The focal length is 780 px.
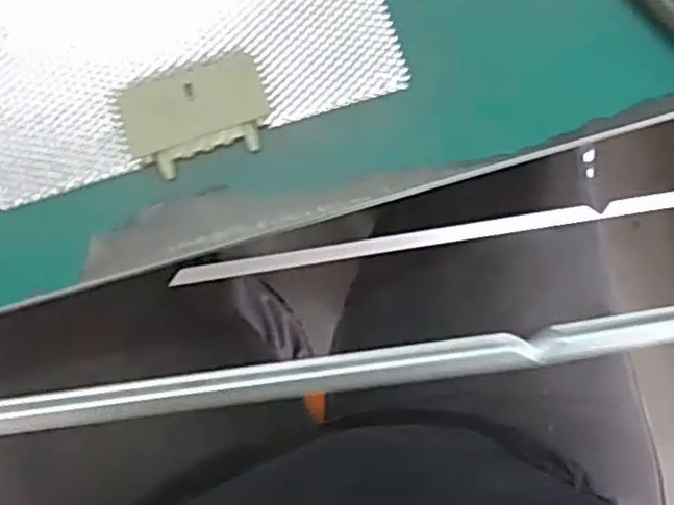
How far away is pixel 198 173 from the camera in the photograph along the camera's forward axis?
0.456m

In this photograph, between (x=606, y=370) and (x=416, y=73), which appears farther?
(x=606, y=370)

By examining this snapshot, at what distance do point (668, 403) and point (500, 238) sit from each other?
766mm

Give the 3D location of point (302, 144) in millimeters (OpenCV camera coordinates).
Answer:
(-20, -65, 458)

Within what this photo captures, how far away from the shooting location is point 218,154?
0.456m

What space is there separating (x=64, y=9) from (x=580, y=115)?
317 millimetres

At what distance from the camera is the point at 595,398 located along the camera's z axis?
1.873 ft

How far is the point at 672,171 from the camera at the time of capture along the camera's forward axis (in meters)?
1.192

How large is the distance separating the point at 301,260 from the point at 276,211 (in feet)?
0.478

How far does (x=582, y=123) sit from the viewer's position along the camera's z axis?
457mm

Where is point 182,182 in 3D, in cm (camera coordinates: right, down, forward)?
(-9.0, -4.2, 45.5)

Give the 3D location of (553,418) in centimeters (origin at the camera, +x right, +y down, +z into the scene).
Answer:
(15.5, 11.6, 56.6)

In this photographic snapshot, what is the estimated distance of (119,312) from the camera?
0.594 meters

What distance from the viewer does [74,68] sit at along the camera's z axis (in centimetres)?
45.8

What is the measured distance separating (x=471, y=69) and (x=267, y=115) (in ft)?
0.405

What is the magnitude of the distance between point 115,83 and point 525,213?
0.327 m

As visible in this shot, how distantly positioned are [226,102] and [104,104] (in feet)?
0.239

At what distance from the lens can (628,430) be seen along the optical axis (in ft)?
1.935

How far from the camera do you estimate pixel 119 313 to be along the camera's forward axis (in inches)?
23.37

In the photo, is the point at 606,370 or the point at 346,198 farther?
the point at 606,370
